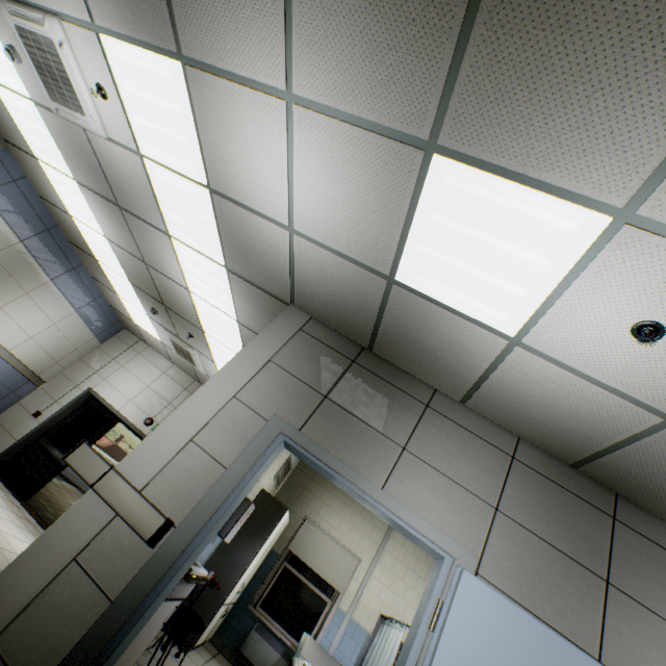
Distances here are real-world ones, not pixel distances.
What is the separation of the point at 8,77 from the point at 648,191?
6419 mm

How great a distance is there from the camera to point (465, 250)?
2133 mm

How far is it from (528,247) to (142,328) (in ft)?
28.3

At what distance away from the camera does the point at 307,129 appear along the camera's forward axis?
222 centimetres

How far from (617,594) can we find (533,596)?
2.04 ft

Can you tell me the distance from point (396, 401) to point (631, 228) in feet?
6.78

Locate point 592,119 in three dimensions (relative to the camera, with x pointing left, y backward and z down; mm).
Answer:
(-1112, -1427, -916)

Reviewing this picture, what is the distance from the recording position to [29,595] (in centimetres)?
204

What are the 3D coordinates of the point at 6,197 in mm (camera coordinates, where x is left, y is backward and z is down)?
(5744, -5863, -2391)

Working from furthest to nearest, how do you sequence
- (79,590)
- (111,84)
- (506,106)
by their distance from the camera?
(111,84), (79,590), (506,106)

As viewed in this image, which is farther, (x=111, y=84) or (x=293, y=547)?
(x=293, y=547)

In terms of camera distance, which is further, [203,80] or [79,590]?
[203,80]

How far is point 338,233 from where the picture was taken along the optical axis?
2.65m

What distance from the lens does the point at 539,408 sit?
262 centimetres

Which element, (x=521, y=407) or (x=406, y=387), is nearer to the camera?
(x=521, y=407)

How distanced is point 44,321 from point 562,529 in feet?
31.8

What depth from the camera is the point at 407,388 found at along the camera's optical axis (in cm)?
320

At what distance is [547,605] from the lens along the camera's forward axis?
2.26 meters

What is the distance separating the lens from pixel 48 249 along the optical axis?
6.80 m

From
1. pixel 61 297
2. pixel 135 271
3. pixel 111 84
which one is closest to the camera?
pixel 111 84

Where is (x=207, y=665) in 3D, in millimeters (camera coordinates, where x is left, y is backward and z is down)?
(1747, -4641, 4633)

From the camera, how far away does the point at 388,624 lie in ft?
16.9

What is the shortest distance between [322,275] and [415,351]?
111 cm
